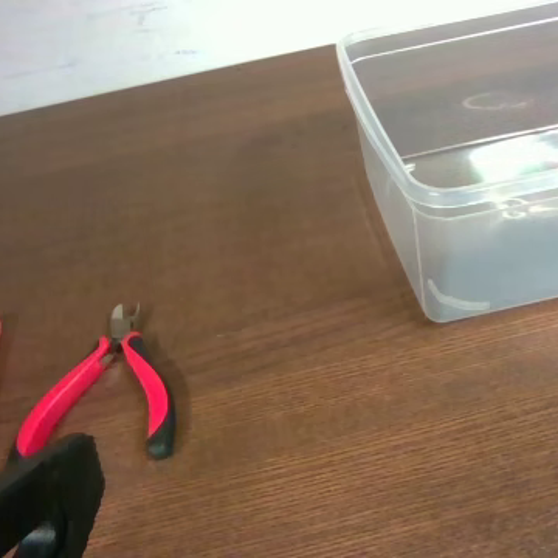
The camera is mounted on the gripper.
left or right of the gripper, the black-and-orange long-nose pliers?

left

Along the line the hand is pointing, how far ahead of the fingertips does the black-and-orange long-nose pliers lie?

roughly 17.5 cm

